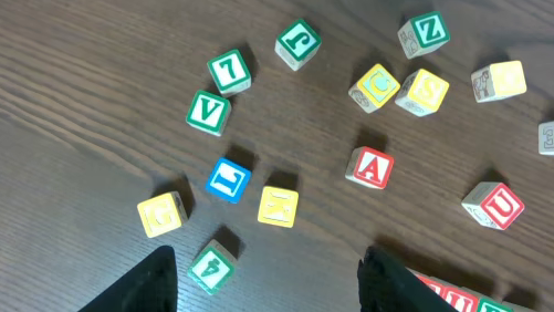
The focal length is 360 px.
Estimate depth: the spot at pixel [435, 186]. In centimeters, please. Answer: 34.6 centimeters
Estimate depth: the spot at pixel [380, 74]. In centimeters, please. Answer: 31.6 centimeters
Estimate depth: the spot at pixel [421, 152]. In centimeters, please. Answer: 34.7 centimeters
Estimate depth: the spot at pixel [164, 303]. In centimeters, please. Answer: 8.5 centimeters
Estimate depth: the spot at pixel [304, 143]. In centimeters, please. Answer: 34.0 centimeters
Estimate depth: the spot at pixel [118, 139]. In centimeters, please. Answer: 33.0 centimeters
Does the gap between the lens and the spot at pixel [140, 71] exceed 20 centimeters? Return a boolean. Answer: True
